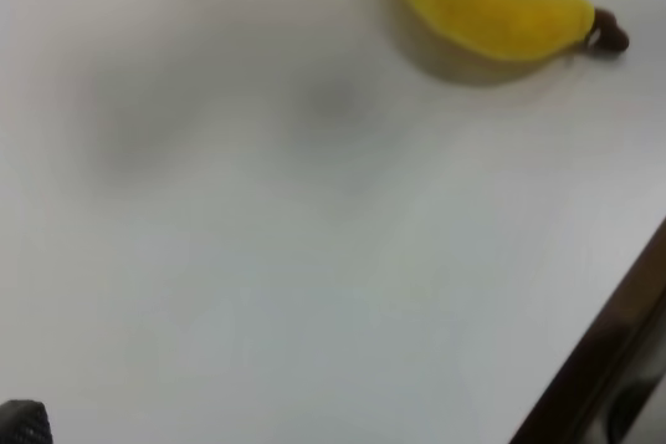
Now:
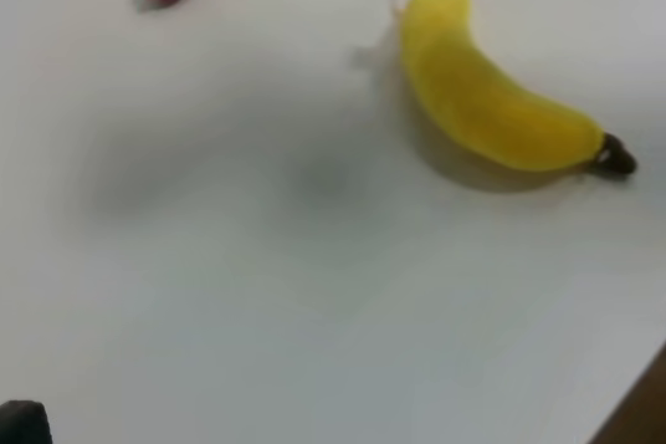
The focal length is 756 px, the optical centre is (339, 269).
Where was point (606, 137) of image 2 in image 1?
[597, 14]
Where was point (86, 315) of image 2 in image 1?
[81, 261]
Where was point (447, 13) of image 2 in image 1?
out of view
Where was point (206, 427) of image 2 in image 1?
[216, 364]
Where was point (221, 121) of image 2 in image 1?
[184, 24]
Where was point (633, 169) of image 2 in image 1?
[625, 46]
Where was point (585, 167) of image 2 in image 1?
[575, 48]
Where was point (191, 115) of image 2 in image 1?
[151, 19]
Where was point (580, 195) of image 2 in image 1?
[571, 80]
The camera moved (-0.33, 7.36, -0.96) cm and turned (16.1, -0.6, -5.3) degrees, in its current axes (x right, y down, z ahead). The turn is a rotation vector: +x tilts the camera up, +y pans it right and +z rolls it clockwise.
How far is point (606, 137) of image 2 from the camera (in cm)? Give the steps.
Match in image 1: (597, 14)
Lens distortion: small
Corrected for the turn = (597, 14) rotated by (-16.1, 0.6, 5.3) degrees = (605, 258)
Disparity in y = 258 - 137 = 121 px
Pixels from centre = 258 - 269 = -11 px
Depth = (focal length · move down - pixels from centre · move ahead) / disparity = (756 · 7.36 - (-11) · (-0.96)) / 121 = (5564.16 - 10.56) / 121 = 5553.6 / 121 = 45.9 cm
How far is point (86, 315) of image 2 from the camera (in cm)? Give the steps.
Match in image 1: (81, 261)
Lens distortion: small
Corrected for the turn = (81, 261) rotated by (-16.1, 0.6, 5.3) degrees = (73, 453)
Disparity in y = 453 - 315 = 138 px
Pixels from centre = 453 - 269 = 184 px
Depth = (focal length · move down - pixels from centre · move ahead) / disparity = (756 · 7.36 - 184 · (-0.96)) / 138 = (5564.16 - (-176.64)) / 138 = 5740.8 / 138 = 41.6 cm
